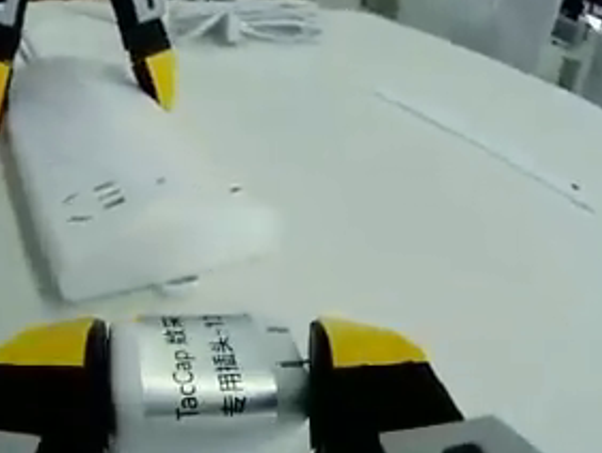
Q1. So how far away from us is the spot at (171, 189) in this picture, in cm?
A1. 17

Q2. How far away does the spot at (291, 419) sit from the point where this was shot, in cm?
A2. 10

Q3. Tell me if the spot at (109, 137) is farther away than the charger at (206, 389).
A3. yes

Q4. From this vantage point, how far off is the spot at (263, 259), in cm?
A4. 20

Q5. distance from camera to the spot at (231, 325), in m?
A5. 0.11

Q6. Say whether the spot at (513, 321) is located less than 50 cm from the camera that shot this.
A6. yes

